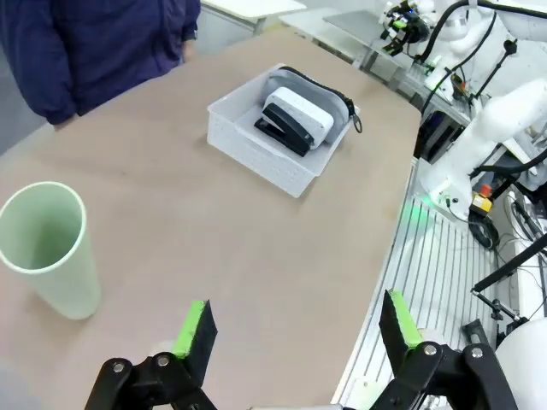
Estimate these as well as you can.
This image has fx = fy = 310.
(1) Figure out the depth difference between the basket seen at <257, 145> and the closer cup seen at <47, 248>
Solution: The range offset of the basket seen at <257, 145> beyond the cup seen at <47, 248> is 8.3 in.
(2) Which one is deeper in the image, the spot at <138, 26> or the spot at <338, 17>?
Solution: Of the spot at <338, 17> and the spot at <138, 26>, the camera is farther from the spot at <338, 17>.
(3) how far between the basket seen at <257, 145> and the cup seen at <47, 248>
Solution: The distance separating the basket seen at <257, 145> and the cup seen at <47, 248> is roughly 13.4 in.
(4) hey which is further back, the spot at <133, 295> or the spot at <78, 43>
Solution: Out of the spot at <133, 295> and the spot at <78, 43>, the one further from the camera is the spot at <78, 43>.
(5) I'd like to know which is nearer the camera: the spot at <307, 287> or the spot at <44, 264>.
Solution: Between the spot at <307, 287> and the spot at <44, 264>, the lens is nearest to the spot at <44, 264>.
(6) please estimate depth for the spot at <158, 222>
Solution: The distance between the lens and the spot at <158, 222> is 16.4 in.
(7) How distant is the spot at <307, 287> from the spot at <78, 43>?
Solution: The 3D distance between the spot at <78, 43> and the spot at <307, 287> comes to 23.7 in.
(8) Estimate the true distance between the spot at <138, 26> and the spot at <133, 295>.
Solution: The estimated distance from the spot at <133, 295> to the spot at <138, 26> is 20.2 in.
